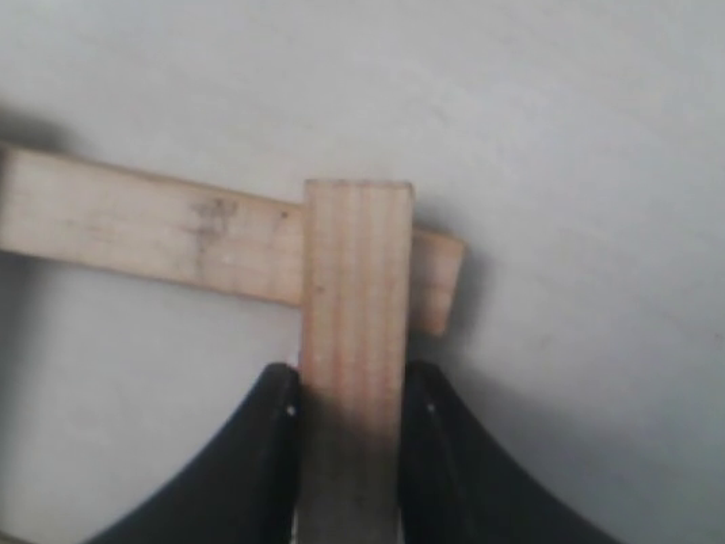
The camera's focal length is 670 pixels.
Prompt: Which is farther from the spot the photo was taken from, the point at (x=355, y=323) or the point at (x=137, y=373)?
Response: The point at (x=137, y=373) is further.

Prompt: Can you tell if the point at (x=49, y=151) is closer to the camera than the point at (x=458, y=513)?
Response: No.

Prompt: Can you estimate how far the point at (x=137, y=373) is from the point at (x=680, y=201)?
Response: The distance is about 0.109m.

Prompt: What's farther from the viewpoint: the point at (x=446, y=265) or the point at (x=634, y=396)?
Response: The point at (x=634, y=396) is farther.

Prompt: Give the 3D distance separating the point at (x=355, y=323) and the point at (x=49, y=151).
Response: Best guess: 0.066m.

